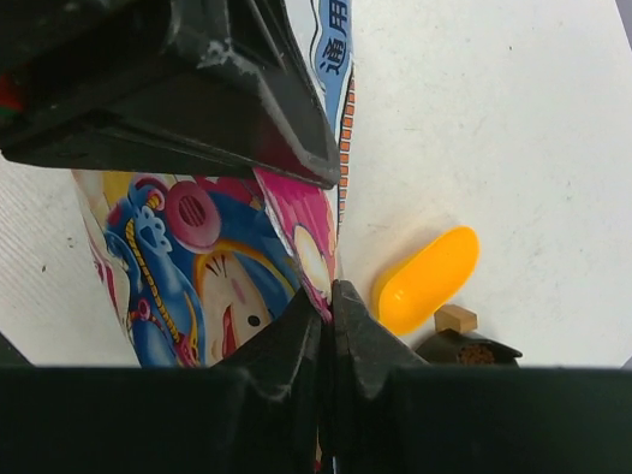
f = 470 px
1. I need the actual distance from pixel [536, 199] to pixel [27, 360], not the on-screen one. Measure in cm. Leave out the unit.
51.5
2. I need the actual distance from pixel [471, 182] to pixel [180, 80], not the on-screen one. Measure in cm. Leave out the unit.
46.6
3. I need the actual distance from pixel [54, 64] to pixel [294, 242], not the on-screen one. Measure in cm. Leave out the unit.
7.0
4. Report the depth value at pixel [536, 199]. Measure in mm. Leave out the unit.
527
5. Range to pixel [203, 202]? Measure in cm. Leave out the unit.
19.7
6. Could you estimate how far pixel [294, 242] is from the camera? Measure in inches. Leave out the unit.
4.8
